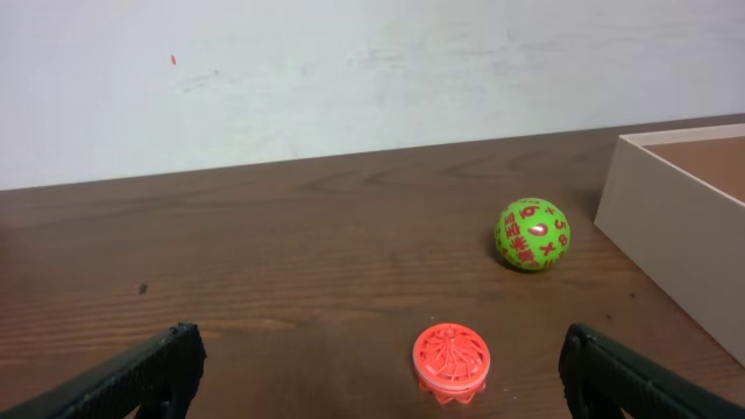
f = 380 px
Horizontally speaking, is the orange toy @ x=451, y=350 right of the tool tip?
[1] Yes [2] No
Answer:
[1] Yes
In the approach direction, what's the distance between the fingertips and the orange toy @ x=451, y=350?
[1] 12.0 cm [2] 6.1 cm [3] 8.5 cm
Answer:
[1] 12.0 cm
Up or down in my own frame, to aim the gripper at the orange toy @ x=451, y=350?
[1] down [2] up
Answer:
[1] down
